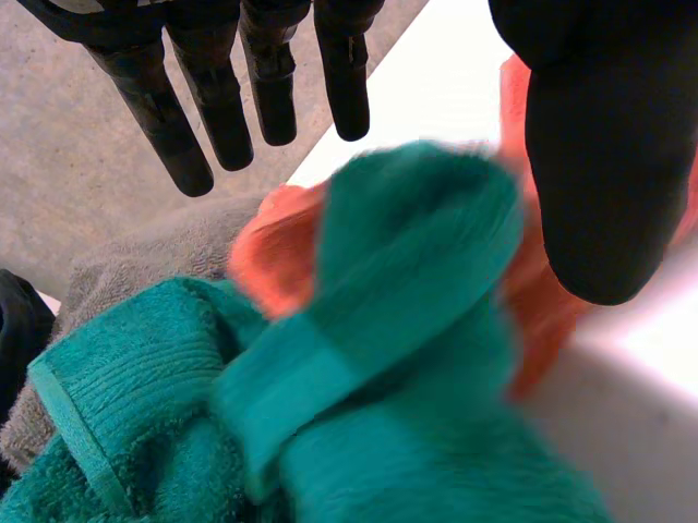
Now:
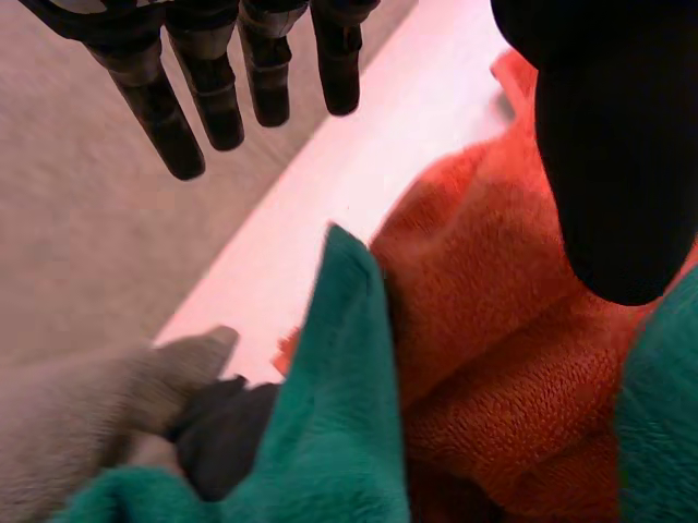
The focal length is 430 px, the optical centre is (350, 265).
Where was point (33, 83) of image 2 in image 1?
out of view
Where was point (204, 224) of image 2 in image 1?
[299, 122]
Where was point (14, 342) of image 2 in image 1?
[155, 212]
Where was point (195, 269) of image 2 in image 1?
[291, 162]
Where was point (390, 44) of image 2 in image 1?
out of view
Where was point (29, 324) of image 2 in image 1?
[165, 198]
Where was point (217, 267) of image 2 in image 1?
[309, 160]
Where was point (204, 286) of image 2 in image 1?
[298, 175]
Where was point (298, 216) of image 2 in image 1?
[383, 111]
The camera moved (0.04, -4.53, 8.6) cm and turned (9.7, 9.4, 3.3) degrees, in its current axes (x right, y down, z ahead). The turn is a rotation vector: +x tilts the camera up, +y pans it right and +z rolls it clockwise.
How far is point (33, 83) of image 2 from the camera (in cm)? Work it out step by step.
Same point in image 1: out of view, so can't triangulate
Depth ~ 46.1 cm
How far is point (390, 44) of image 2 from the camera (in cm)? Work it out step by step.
Same point in image 1: out of view, so can't triangulate
Depth ~ 66.6 cm
